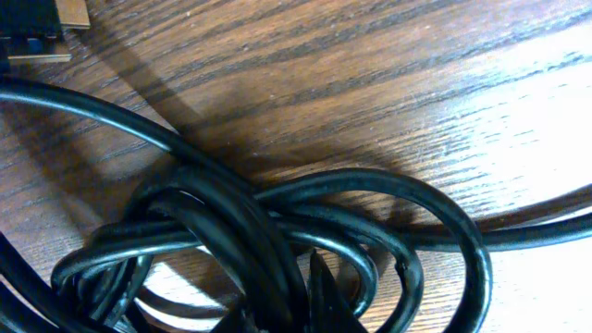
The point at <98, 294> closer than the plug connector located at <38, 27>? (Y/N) N
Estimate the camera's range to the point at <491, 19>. Roughly 0.066 m.
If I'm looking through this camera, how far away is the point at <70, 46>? Somewhere near 0.080 m.
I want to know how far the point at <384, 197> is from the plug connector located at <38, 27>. Around 0.096 m.
